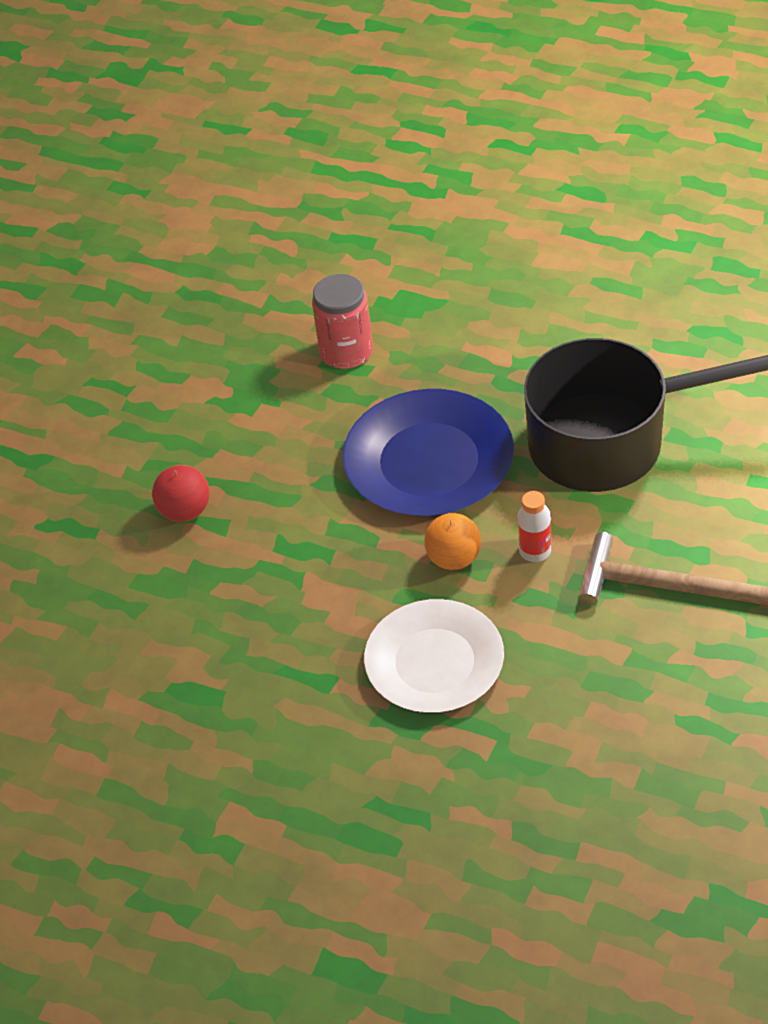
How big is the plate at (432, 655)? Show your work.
Real size ≈ 18.5 cm
Endpoints: (365, 655), (503, 655)
Apparent size = 503 - 365 = 138 px
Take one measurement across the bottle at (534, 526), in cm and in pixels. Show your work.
Real size ≈ 4.4 cm
Endpoints: (518, 526), (550, 526)
Apparent size = 550 - 518 = 32 px
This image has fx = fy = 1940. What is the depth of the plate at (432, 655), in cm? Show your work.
Depth = focal length · real size / apparent size = 1940 · 18.5 / 138 = 260.1 cm
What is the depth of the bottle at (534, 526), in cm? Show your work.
Depth = focal length · real size / apparent size = 1940 · 4.4 / 32 = 266.8 cm
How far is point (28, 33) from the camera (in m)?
3.62
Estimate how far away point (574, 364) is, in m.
2.84
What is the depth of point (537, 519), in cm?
263.5
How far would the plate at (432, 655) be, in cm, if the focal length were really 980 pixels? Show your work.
Depth = focal length · real size / apparent size = 980 · 18.5 / 138 = 131.4 cm
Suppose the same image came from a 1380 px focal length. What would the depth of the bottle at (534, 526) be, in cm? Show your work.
Depth = focal length · real size / apparent size = 1380 · 4.4 / 32 = 189.8 cm
